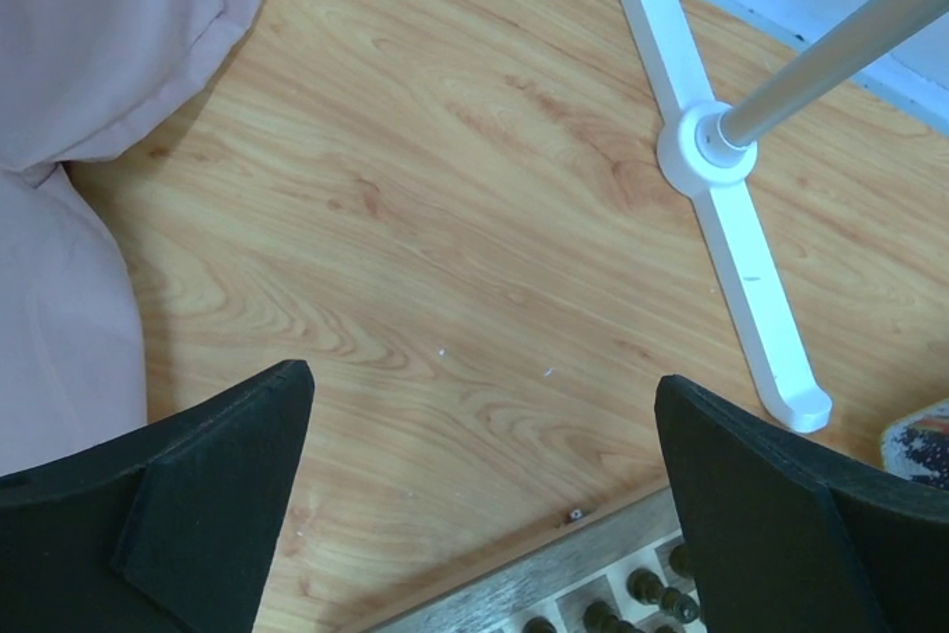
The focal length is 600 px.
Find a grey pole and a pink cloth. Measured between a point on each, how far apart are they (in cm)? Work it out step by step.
Grey pole: at (827, 57), depth ≈ 28.0 cm
Pink cloth: at (45, 59), depth ≈ 27.6 cm
Gap across the image ≈ 36.5 cm
Depth gap = 28.0 - 27.6 = 0.4 cm
Distance = sqrt(gap across the image^2 + depth gap^2) = sqrt(36.5^2 + 0.4^2) = 36.5 cm
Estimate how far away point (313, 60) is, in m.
0.35
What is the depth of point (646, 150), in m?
0.39
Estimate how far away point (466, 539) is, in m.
0.33
